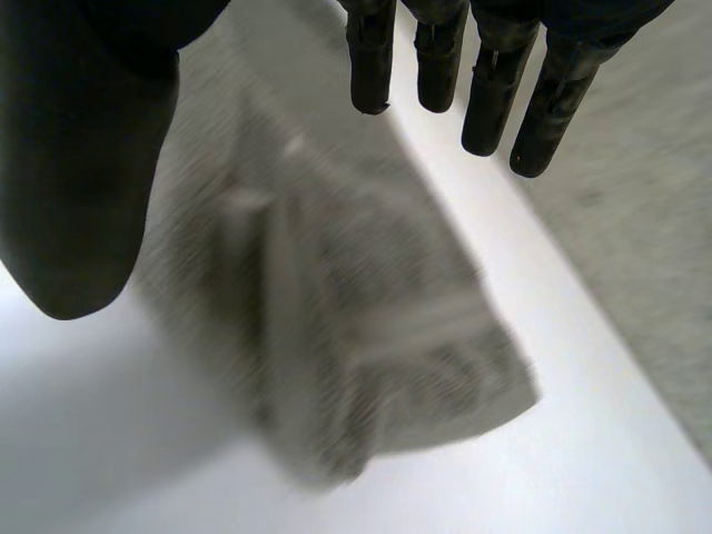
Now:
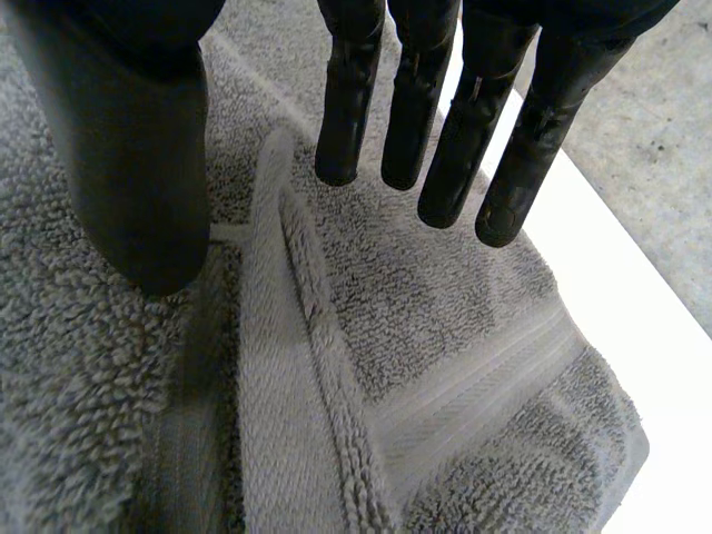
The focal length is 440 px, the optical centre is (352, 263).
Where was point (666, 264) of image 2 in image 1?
[596, 291]
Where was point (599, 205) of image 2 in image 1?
[542, 237]
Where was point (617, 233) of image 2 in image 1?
[556, 261]
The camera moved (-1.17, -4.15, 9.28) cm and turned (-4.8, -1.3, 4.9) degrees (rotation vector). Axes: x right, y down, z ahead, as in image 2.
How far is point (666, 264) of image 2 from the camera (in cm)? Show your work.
Match in image 1: (596, 291)
Lens distortion: small
Without the rotation = (596, 291) rotated by (4.8, 1.3, -4.9) degrees = (609, 233)
Disparity in x = 609 - 666 = -57 px
Pixels from centre = 609 - 352 = 257 px
Depth = (focal length * move right - pixels from centre * move ahead) / disparity = (440 * (-1.17) - 257 * 9.28) / (-57) = (-514.8 - 2384.96) / (-57) = -2899.76 / (-57) = 50.9 cm
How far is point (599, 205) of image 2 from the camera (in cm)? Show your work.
Match in image 1: (542, 237)
Lens distortion: small
Without the rotation = (542, 237) rotated by (4.8, 1.3, -4.9) degrees = (551, 182)
Disparity in x = 551 - 599 = -48 px
Pixels from centre = 551 - 352 = 199 px
Depth = (focal length * move right - pixels from centre * move ahead) / disparity = (440 * (-1.17) - 199 * 9.28) / (-48) = (-514.8 - 1846.72) / (-48) = -2361.52 / (-48) = 49.2 cm
